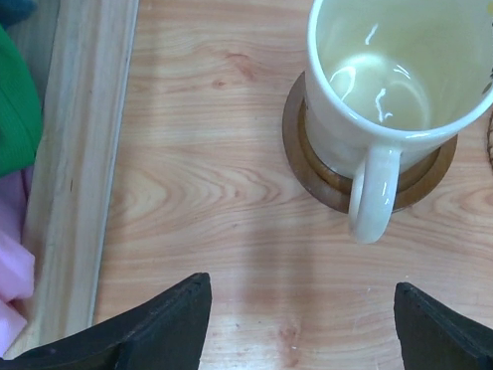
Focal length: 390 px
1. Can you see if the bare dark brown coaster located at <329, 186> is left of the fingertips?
no
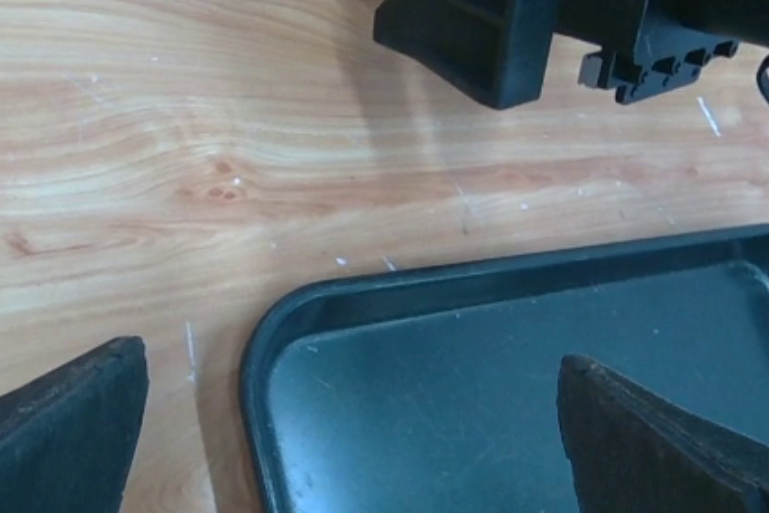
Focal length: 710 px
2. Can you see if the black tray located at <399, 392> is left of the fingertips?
no
